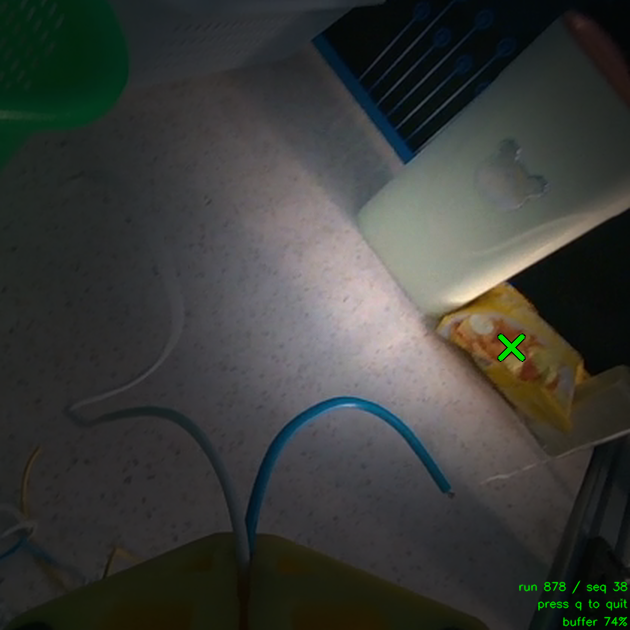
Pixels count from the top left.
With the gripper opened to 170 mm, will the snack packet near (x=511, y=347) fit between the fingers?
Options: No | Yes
Yes
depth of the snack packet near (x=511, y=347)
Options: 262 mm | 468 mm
468 mm
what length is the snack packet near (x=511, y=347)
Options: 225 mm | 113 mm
113 mm
